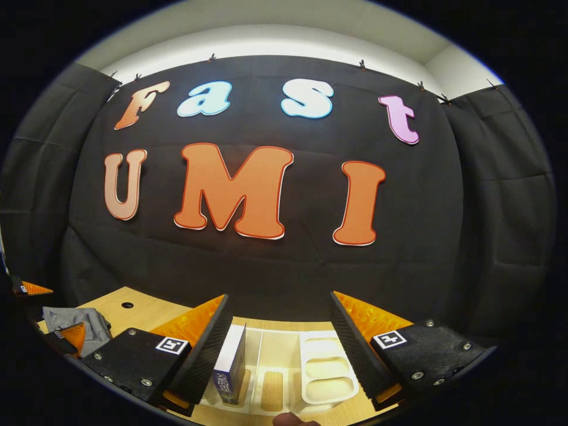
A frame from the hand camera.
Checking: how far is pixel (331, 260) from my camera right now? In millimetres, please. 583 mm
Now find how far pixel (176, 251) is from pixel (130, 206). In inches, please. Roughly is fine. 11 in
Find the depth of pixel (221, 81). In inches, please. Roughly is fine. 22 in
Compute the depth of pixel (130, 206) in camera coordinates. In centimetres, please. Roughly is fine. 56 cm
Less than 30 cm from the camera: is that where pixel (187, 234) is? no
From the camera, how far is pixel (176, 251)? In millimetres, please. 581 mm
